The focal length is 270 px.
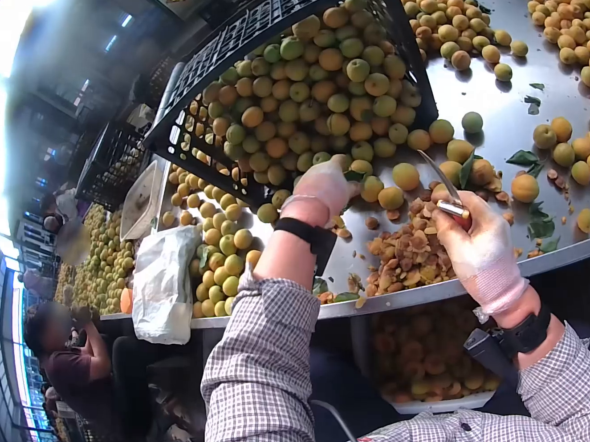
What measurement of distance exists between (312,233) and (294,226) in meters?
0.02

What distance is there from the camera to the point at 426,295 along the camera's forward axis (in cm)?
34.8

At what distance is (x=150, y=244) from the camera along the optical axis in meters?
0.71

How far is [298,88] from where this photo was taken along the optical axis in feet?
1.67

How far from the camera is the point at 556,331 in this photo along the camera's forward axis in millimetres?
166

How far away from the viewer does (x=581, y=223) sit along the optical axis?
256 mm

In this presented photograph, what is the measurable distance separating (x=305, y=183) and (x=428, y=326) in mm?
396

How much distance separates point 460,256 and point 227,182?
1.644 ft

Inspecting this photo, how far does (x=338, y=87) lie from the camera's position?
0.51 meters

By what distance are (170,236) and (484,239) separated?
0.73 metres

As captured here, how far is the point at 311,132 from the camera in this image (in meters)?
0.56

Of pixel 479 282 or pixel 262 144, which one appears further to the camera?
pixel 262 144

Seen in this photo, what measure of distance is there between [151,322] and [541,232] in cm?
84.5

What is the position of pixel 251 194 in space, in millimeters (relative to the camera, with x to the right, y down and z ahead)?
(-105, -62, 643)

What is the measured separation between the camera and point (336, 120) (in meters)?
0.50

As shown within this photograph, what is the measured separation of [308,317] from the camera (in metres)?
0.30

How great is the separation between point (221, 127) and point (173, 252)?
335mm

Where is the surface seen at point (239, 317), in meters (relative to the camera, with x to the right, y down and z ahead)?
(-0.062, 0.101, 0.276)

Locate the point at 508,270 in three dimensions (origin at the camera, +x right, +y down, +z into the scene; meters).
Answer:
(0.199, 0.046, 0.198)

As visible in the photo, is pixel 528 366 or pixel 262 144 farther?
pixel 262 144
